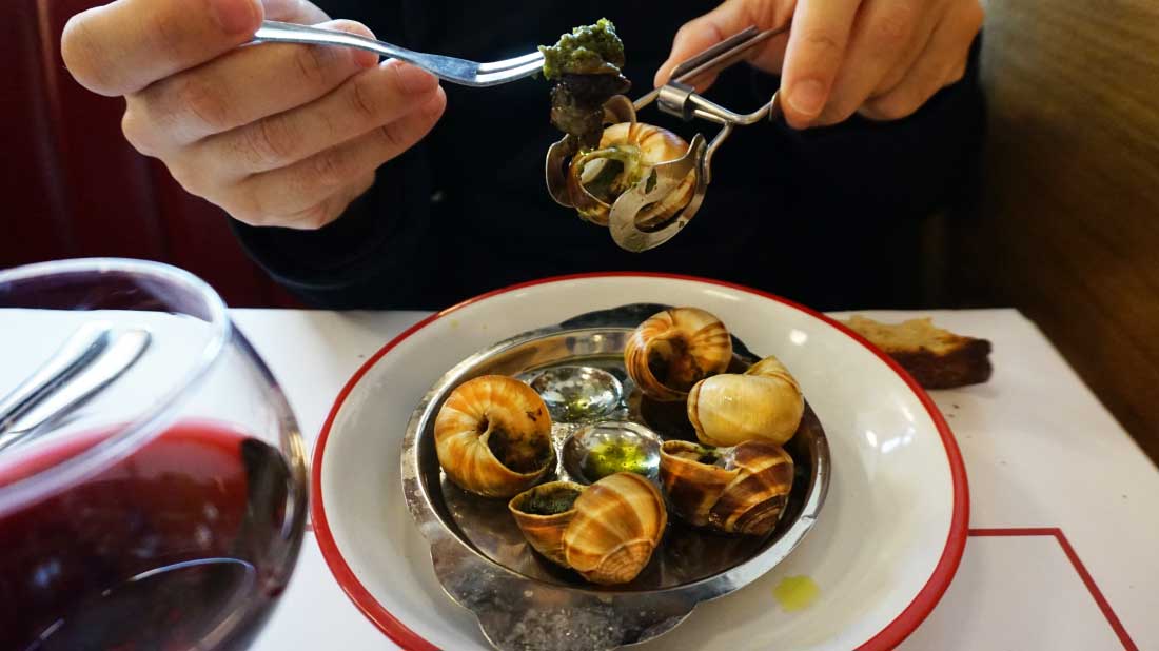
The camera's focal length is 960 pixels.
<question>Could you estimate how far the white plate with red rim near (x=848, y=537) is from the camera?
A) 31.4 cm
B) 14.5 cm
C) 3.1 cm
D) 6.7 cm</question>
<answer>A</answer>
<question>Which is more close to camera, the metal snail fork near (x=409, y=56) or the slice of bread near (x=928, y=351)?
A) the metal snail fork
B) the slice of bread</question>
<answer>A</answer>
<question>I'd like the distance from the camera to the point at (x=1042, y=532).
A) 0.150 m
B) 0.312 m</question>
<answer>B</answer>
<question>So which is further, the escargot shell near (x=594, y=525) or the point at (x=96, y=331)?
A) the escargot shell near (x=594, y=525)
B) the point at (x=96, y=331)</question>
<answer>A</answer>
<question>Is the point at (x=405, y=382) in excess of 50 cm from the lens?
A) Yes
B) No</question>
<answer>B</answer>
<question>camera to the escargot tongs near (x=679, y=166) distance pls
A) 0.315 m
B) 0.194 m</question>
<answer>A</answer>
